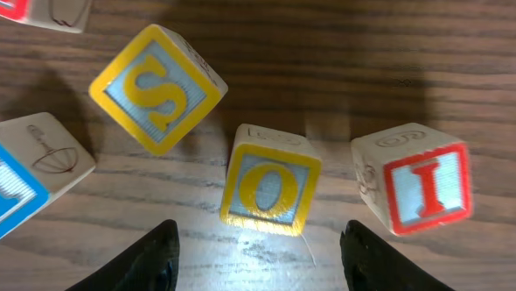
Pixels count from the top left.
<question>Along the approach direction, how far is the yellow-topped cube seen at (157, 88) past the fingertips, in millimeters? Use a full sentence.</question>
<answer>Measured along the approach axis, the fingertips are short of the yellow-topped cube seen at (157, 88) by 12 mm.</answer>
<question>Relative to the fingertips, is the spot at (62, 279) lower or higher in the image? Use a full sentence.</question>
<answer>In the image, the spot at (62, 279) appears lower than the fingertips.</answer>
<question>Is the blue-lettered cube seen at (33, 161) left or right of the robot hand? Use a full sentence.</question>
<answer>The side of the gripper that the blue-lettered cube seen at (33, 161) is on is the left.</answer>
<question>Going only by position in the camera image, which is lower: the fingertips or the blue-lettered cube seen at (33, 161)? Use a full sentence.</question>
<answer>The fingertips are lower in the camera image.</answer>
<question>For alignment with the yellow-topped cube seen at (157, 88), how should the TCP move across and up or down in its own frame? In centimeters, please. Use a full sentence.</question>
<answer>To center the yellow-topped cube seen at (157, 88) on the tool axis, the gripper moves 2.9 cm left and 4.8 cm up.</answer>
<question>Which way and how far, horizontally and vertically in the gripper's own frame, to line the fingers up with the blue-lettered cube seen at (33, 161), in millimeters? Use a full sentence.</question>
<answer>The in-plane displacement from the gripper axis to the blue-lettered cube seen at (33, 161) amounts to 73 mm left and 24 mm up.</answer>
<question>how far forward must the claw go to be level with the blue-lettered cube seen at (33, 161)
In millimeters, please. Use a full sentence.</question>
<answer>The approach depth from the fingertips to the blue-lettered cube seen at (33, 161) is about 9 mm.</answer>
